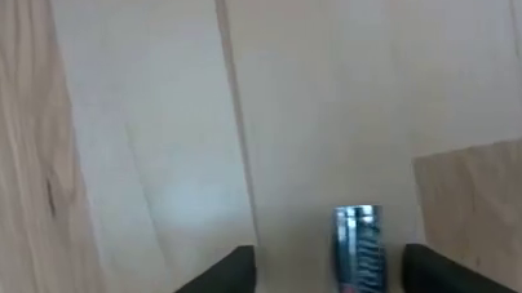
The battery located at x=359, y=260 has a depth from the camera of 93 millimeters.
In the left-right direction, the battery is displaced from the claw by 5 millimeters to the right.
